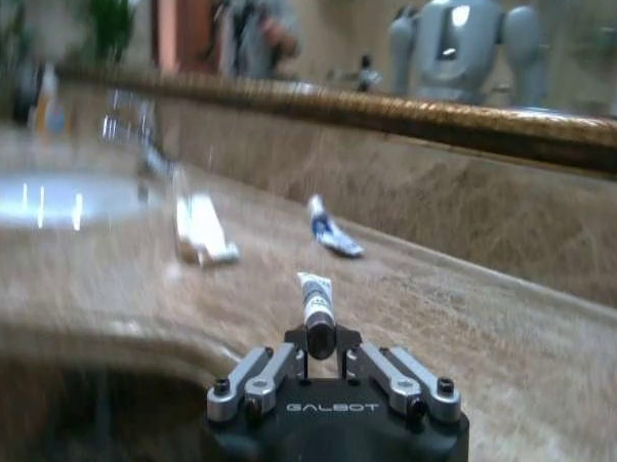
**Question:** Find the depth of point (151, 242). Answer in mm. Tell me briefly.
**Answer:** Relative to the camera, point (151, 242) sits at a depth of 461 mm.

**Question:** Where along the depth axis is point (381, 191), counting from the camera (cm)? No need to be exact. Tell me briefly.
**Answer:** Relative to the camera, point (381, 191) sits at a depth of 59 cm.

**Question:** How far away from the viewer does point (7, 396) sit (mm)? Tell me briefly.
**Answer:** In this image, the depth of point (7, 396) is roughly 366 mm.

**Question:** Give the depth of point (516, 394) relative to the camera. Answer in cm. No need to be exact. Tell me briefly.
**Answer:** The camera is separated from point (516, 394) by 28 cm.

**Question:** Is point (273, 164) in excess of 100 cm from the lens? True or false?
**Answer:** False.

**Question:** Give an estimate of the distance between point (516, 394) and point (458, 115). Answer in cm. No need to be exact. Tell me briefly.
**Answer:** The estimated distance from point (458, 115) to point (516, 394) is 33 cm.

